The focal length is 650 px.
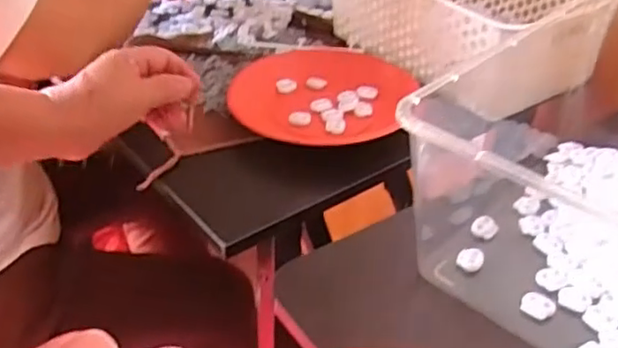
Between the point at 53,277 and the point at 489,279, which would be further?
the point at 53,277

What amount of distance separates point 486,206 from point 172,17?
556 millimetres

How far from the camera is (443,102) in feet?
2.29

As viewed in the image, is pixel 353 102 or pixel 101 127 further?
pixel 353 102

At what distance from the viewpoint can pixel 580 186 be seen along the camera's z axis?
0.57 m

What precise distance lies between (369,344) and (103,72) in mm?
290

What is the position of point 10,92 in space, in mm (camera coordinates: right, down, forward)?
(-208, -57, 453)

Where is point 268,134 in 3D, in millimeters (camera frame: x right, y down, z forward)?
(-40, -39, 652)

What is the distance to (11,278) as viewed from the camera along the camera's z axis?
0.77 meters

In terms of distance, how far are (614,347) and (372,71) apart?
0.41 meters

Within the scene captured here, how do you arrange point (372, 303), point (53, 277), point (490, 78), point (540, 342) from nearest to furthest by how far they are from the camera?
point (540, 342) < point (372, 303) < point (490, 78) < point (53, 277)

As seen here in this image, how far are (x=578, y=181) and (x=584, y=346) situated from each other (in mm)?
188

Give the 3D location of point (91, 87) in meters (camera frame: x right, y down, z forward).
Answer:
(-0.165, -0.065, 0.492)

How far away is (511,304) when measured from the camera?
478 mm

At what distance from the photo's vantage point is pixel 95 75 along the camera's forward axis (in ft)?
1.63

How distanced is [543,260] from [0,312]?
60.2 cm

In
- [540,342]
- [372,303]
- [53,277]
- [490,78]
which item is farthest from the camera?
[53,277]

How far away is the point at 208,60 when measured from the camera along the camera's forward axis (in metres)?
0.79

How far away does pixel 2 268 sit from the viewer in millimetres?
751

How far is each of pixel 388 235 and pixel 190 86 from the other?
0.669 feet

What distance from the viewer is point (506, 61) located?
0.66 meters

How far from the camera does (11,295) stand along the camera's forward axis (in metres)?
0.76

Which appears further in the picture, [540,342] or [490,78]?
[490,78]
